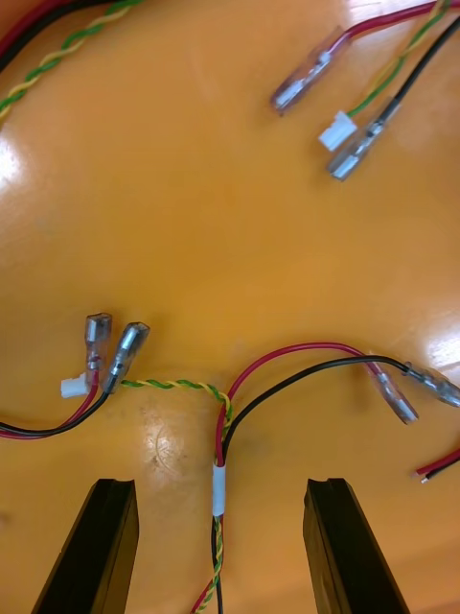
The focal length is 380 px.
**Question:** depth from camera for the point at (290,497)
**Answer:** around 14.6 cm

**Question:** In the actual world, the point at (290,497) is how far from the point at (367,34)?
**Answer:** around 15.1 cm

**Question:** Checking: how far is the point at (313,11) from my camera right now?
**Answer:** around 8.8 cm

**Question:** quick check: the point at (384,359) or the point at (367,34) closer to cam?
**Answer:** the point at (367,34)

